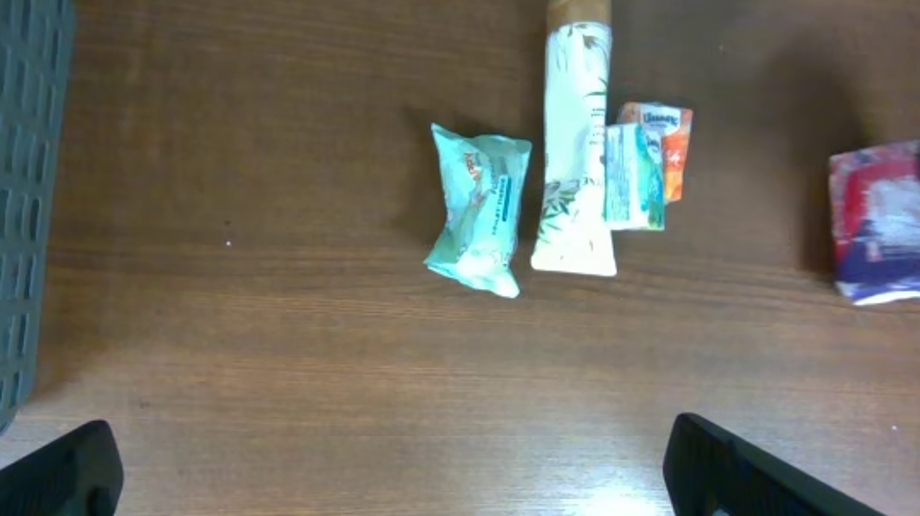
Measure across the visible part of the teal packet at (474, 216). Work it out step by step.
Real size ≈ 11.2 cm
Edge pixels: (469, 285), (482, 136)
Apparent size = √((482 − 469)² + (285 − 136)²) = 150 px
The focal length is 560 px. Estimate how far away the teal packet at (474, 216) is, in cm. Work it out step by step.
Depth = focal length × real size / apparent size = 560 × 11.2 / 150 = 41.8 cm
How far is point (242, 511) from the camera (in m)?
0.404
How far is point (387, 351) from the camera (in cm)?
42.3
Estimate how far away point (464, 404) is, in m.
0.430
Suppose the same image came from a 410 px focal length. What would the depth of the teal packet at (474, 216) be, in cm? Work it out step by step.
Depth = focal length × real size / apparent size = 410 × 11.2 / 150 = 30.6 cm
